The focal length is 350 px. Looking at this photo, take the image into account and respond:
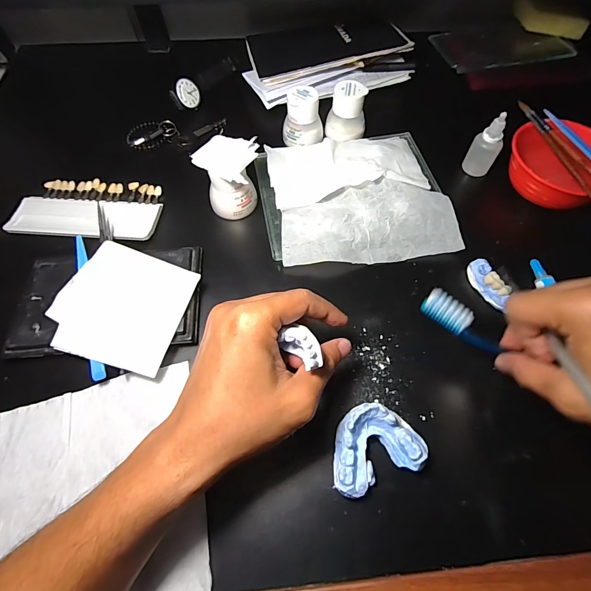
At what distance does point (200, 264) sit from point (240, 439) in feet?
0.602

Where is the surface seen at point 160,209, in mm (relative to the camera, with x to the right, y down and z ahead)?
(-148, -97, 377)

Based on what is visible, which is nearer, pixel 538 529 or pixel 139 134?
pixel 538 529

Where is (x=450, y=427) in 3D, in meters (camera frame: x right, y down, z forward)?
(0.122, 0.101, 0.284)

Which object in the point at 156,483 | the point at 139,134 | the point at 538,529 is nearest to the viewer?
the point at 156,483

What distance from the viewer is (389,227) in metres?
0.350

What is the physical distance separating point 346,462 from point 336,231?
0.672 feet

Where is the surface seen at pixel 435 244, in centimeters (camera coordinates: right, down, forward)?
(14.4, -5.5, 35.0)

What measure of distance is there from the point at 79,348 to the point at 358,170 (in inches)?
12.42

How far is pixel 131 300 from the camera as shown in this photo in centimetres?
31.1

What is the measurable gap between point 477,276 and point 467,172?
0.501 feet

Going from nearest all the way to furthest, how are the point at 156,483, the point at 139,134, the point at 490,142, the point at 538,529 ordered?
1. the point at 156,483
2. the point at 538,529
3. the point at 490,142
4. the point at 139,134

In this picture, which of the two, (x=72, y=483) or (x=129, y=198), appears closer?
(x=72, y=483)

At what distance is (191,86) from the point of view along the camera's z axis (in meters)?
0.433

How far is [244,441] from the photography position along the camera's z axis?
0.683ft

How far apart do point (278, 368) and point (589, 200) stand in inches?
13.13

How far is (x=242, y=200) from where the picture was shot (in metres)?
0.355

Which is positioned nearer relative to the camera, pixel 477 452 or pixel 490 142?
pixel 477 452

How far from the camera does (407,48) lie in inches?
16.76

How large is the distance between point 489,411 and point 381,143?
0.297 m

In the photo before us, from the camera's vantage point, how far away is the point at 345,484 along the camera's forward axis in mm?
254

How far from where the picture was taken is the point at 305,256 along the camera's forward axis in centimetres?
33.8

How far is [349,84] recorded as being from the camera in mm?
376
